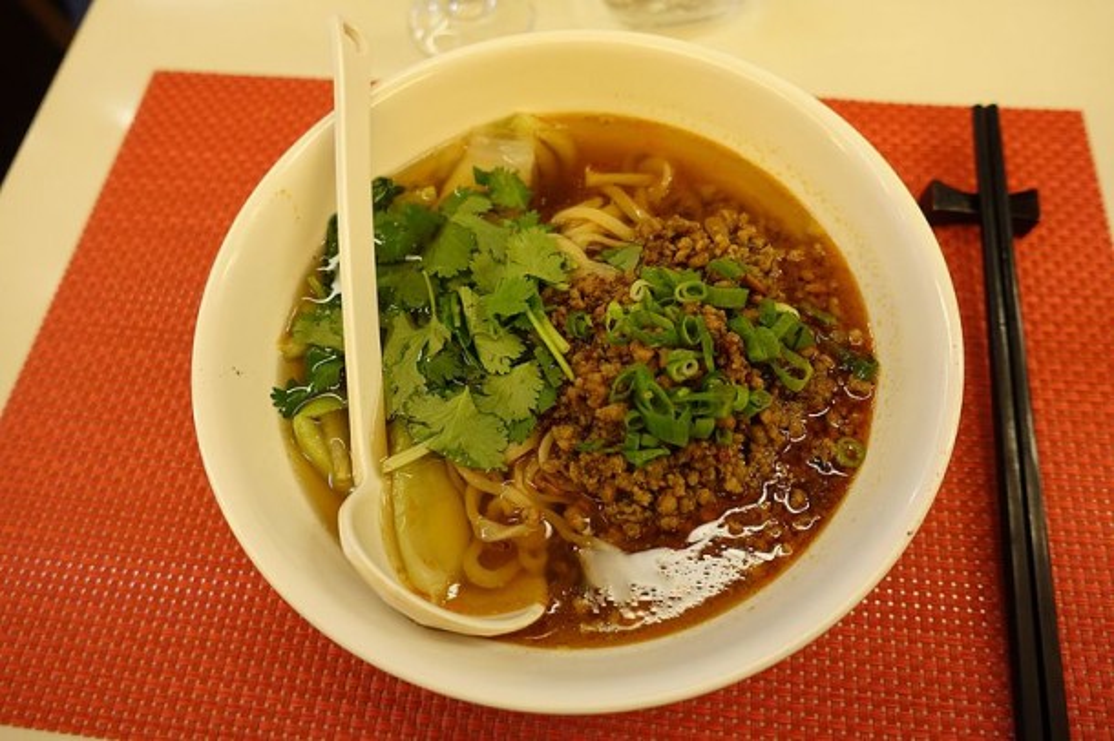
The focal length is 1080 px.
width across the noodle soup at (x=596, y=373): 17 cm
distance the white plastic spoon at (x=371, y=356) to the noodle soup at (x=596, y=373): 6 cm
